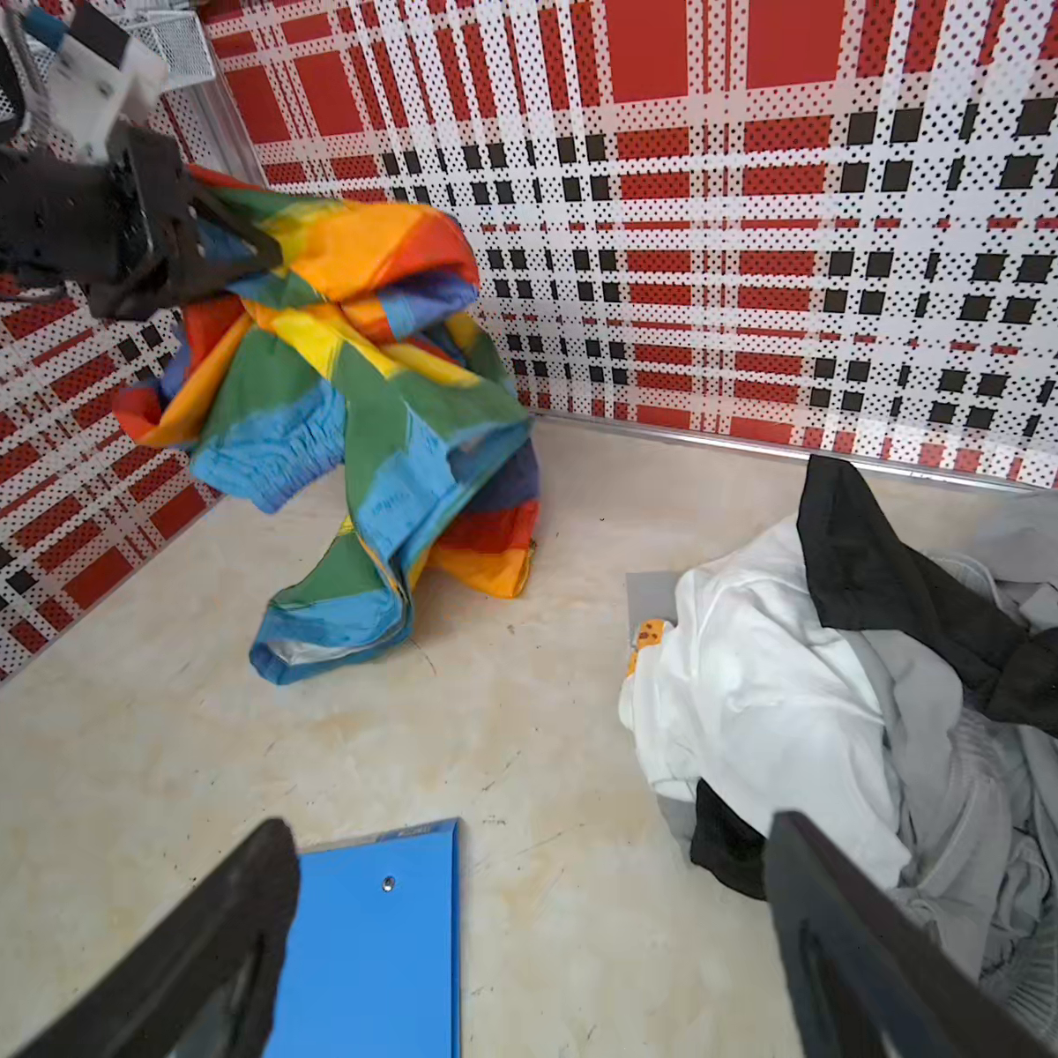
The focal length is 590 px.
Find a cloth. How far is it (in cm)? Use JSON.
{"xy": [337, 365], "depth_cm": 35.0}
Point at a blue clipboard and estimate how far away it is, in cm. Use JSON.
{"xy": [366, 997], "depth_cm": 33.8}
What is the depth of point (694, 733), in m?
0.38
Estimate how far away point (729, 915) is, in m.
0.34
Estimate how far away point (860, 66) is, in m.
0.44
